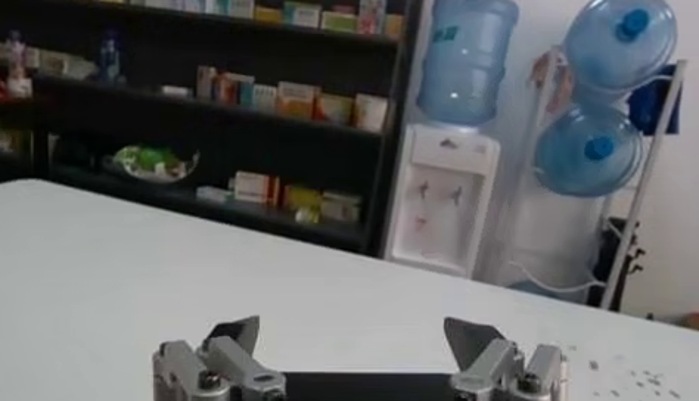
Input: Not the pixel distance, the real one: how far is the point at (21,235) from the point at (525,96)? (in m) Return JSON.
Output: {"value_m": 1.62}
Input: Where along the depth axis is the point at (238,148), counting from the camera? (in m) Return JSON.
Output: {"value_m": 2.05}
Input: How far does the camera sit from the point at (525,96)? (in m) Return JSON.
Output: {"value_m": 1.77}
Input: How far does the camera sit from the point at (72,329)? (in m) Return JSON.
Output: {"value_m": 0.42}
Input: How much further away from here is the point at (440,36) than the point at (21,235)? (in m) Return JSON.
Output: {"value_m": 0.93}
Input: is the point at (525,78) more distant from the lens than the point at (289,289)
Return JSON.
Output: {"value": true}
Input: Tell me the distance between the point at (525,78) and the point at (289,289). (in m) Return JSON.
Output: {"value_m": 1.49}
